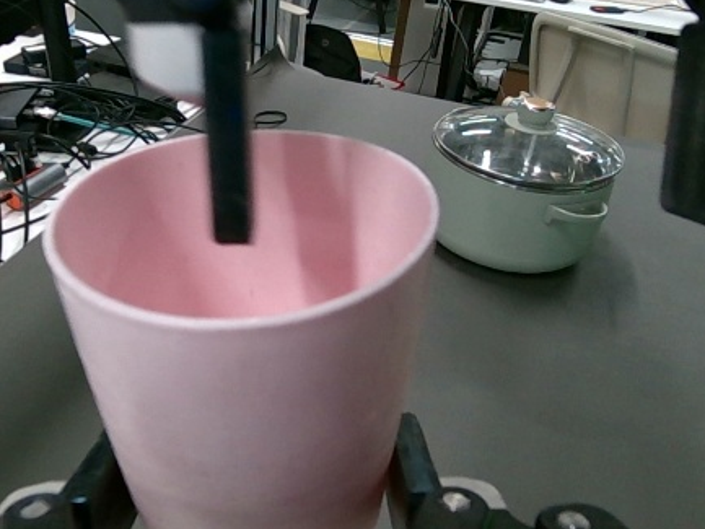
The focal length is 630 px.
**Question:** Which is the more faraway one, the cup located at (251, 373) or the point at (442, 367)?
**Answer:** the point at (442, 367)

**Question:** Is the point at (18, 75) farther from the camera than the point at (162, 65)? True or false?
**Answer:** true

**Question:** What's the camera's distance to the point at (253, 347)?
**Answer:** around 8.4 cm

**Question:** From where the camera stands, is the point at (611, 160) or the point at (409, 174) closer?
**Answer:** the point at (409, 174)

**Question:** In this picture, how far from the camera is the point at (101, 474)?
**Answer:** around 12.7 cm

